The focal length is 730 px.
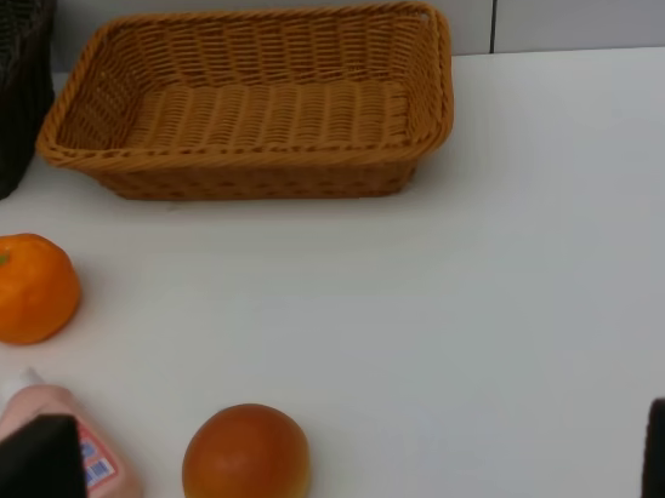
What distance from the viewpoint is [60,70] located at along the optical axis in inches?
28.23

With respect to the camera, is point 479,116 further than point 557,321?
Yes

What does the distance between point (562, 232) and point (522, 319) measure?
3.35 inches

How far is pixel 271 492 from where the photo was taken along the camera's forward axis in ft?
1.17

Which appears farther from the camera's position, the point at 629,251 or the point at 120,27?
the point at 120,27

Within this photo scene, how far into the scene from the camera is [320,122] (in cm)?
61.9

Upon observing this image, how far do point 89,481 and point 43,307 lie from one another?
13.3 centimetres

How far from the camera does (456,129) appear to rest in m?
0.61

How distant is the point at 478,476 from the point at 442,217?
0.20 meters

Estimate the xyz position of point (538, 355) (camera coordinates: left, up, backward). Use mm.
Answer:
(-125, -65, -444)

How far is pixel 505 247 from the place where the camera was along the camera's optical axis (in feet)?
1.67

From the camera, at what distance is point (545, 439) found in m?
0.41

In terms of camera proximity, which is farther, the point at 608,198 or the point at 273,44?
the point at 273,44

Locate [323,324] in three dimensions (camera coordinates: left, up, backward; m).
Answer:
(0.006, -0.049, -0.478)

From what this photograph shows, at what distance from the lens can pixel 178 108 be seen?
651 mm

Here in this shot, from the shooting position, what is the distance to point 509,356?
0.45m

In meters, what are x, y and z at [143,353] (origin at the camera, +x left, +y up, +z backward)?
(0.123, -0.068, -0.478)

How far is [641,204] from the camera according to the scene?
1.719ft

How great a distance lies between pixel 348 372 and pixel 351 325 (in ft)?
0.12

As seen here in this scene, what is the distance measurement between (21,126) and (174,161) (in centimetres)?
16.8

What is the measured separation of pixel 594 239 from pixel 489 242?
70 millimetres
